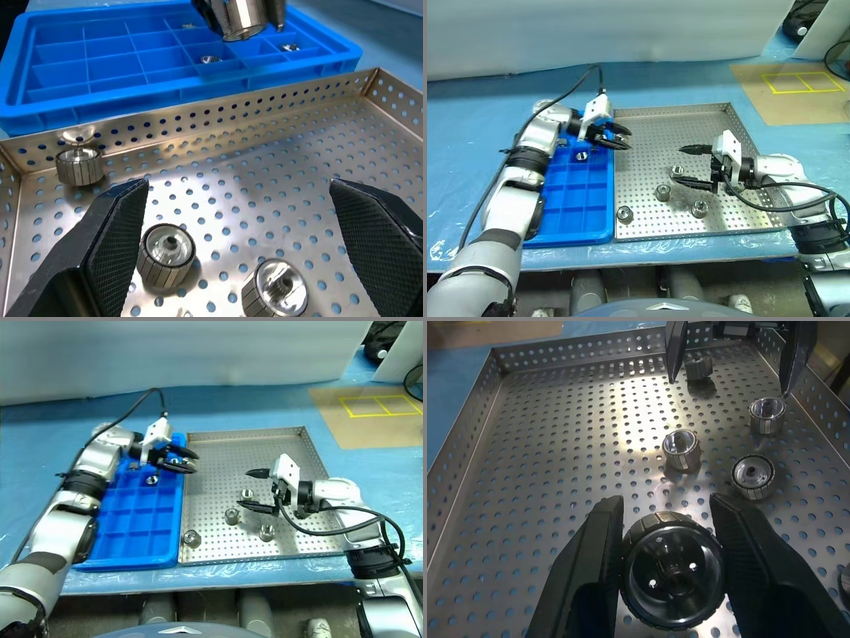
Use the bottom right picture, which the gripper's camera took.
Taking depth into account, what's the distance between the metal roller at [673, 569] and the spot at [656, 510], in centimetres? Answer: 15.7
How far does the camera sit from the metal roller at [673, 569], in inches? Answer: 3.3
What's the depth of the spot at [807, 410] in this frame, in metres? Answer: 0.290
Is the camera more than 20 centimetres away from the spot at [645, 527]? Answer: No
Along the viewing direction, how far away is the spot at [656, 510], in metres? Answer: 0.239
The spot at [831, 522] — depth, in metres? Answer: 0.213
